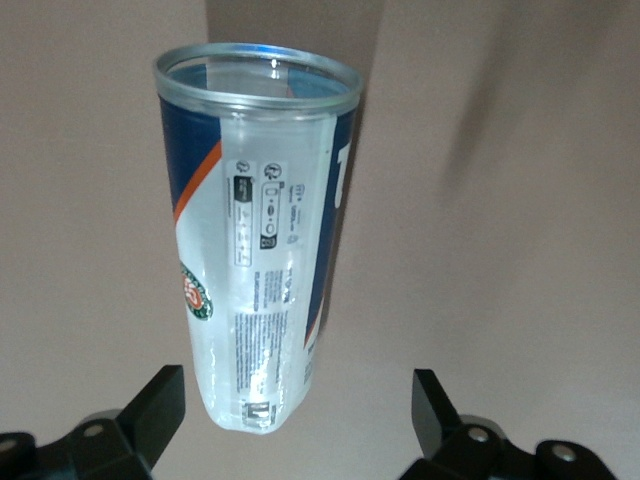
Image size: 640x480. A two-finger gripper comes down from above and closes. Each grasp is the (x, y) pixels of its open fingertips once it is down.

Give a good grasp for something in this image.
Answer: [[176, 268], [346, 290]]

